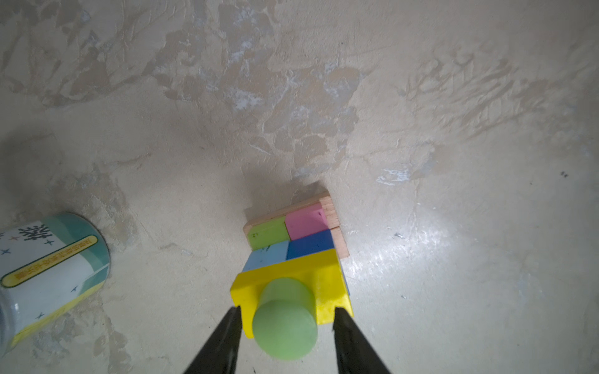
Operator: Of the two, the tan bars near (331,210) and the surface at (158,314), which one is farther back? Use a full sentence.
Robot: Of the two, the tan bars near (331,210) and the surface at (158,314), the farther is the surface at (158,314).
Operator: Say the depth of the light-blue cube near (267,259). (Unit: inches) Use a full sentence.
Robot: From the lens, the light-blue cube near (267,259) is about 5.3 inches away.
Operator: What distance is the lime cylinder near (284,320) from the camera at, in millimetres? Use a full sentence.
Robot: From where the picture was taken, the lime cylinder near (284,320) is about 94 millimetres away.
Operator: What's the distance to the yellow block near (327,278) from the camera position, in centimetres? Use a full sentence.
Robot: Seen from the camera, the yellow block near (327,278) lies at a depth of 10.5 centimetres.
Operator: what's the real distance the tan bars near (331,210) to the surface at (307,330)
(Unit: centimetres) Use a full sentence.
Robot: The distance separating the tan bars near (331,210) and the surface at (307,330) is roughly 8.3 centimetres.
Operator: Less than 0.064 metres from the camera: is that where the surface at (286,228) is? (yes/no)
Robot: no
